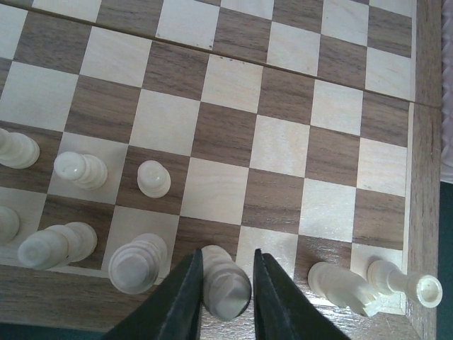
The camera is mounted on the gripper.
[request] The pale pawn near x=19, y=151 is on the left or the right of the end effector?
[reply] Left, as far as I can tell.
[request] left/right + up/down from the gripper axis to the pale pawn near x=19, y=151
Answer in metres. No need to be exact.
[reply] Go 0.09 m left and 0.03 m up.
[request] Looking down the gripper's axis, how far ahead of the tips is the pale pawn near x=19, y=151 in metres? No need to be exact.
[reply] I'd say 0.04 m.
